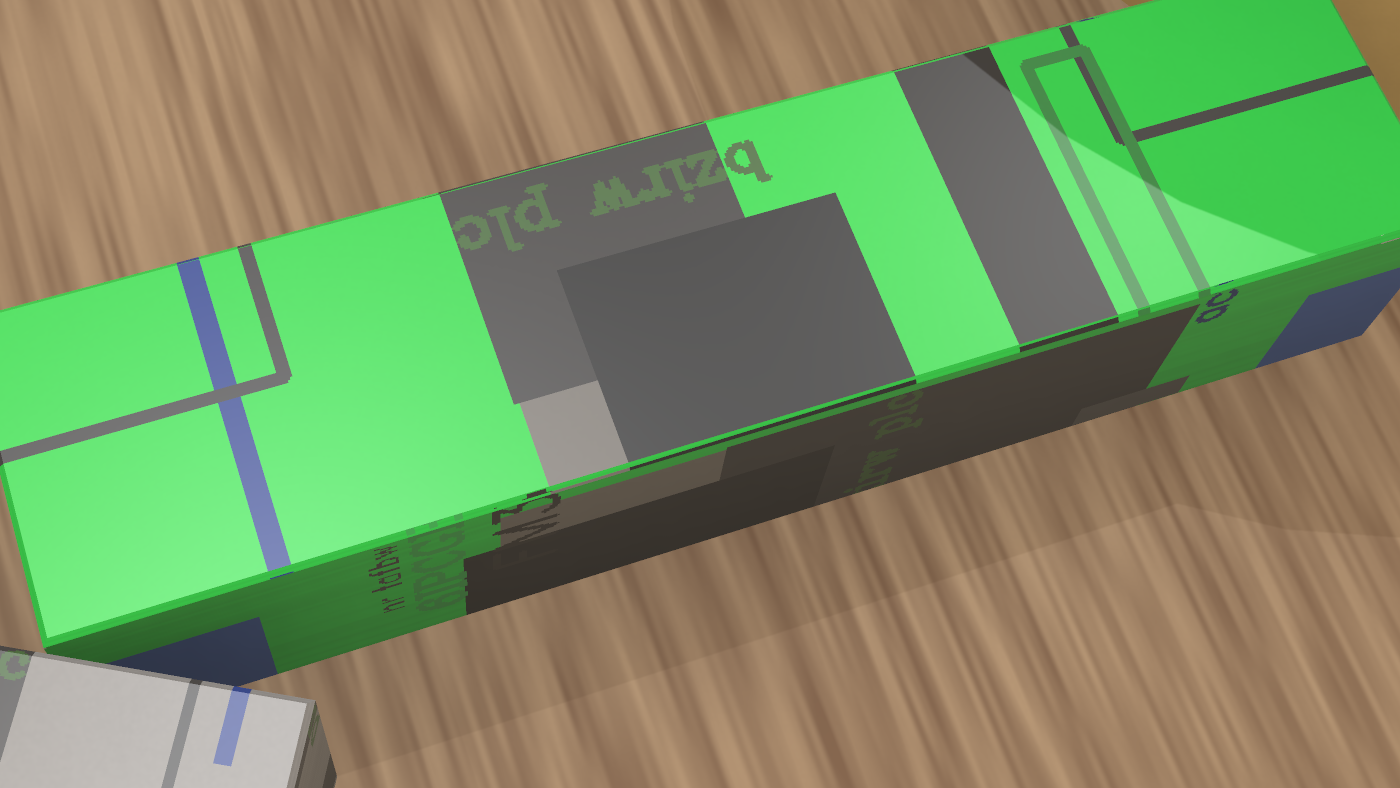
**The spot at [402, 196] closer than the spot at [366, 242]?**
No

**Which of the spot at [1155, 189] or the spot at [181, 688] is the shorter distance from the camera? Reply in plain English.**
The nearer to the camera, of the spot at [1155, 189] and the spot at [181, 688], is the spot at [181, 688].

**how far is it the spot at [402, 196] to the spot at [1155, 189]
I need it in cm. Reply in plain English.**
The segment joining the spot at [402, 196] and the spot at [1155, 189] has a length of 11.4 cm.

